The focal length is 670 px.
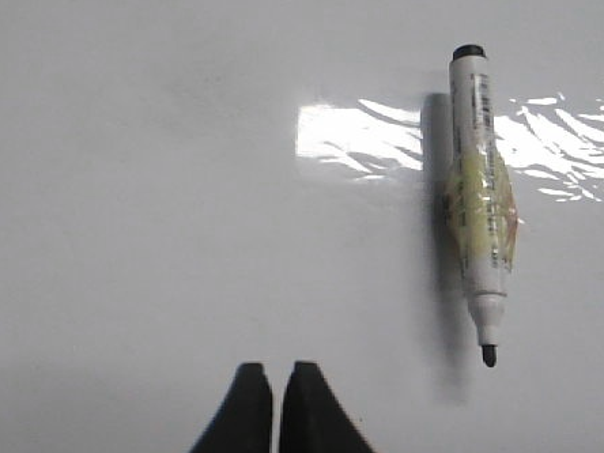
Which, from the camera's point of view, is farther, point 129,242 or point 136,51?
point 136,51

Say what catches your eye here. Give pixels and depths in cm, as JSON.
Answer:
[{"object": "white marker", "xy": [480, 202], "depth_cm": 26.1}]

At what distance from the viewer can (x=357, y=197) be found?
11.22 inches

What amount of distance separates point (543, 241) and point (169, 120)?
0.169 meters

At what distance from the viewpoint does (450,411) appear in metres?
0.262

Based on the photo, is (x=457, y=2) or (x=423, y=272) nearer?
(x=423, y=272)

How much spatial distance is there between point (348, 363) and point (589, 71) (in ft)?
0.598

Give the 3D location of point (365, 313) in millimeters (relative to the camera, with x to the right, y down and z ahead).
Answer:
(25, 35, 270)

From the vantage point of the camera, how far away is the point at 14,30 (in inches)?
11.58

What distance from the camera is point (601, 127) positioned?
0.313 meters

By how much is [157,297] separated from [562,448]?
0.167m

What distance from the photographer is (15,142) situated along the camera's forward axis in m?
0.277

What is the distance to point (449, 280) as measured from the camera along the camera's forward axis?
0.915 ft

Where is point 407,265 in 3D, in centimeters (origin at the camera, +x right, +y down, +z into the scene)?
(4.3, 1.6, 27.9)

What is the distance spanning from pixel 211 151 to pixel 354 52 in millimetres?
83

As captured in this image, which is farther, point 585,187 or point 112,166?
point 585,187

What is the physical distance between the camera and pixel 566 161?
1.001 feet

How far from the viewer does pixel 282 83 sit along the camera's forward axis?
300mm
